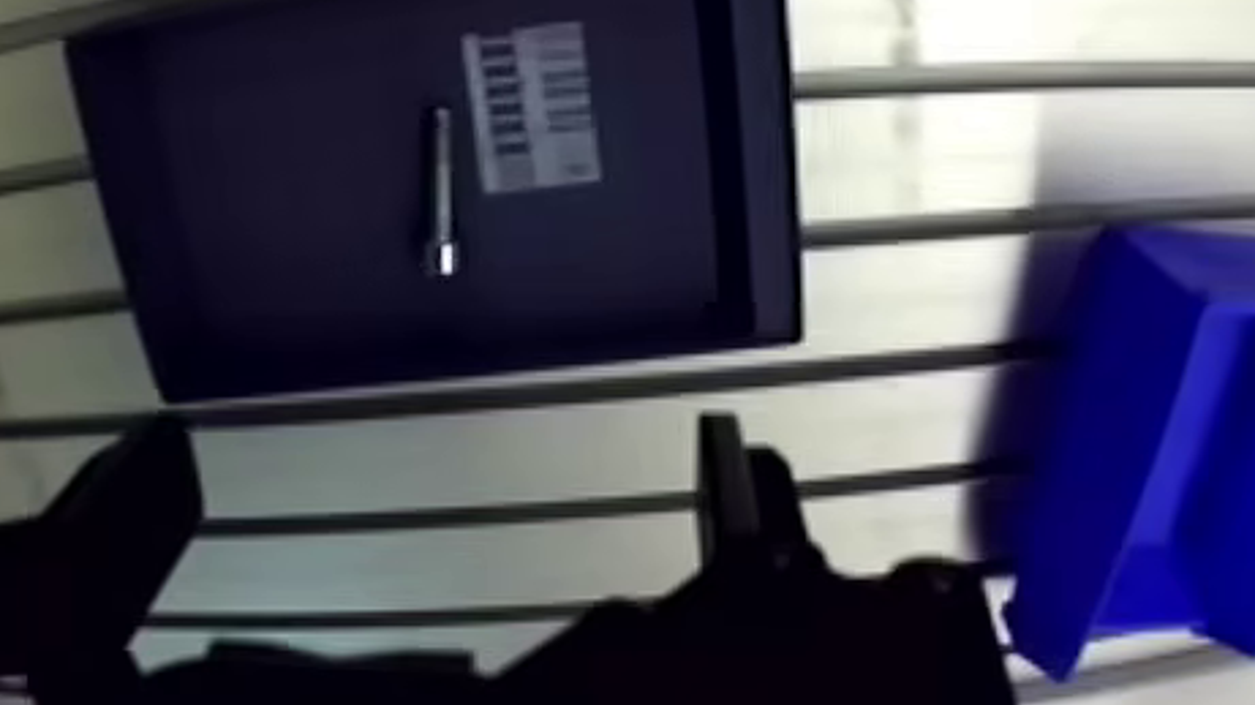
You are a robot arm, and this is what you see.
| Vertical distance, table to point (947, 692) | 23.9 cm. |
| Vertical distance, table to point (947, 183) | 0.0 cm. |
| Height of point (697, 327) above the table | 1.7 cm. |
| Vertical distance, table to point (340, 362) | 1.6 cm. |
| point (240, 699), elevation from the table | 24.2 cm. |
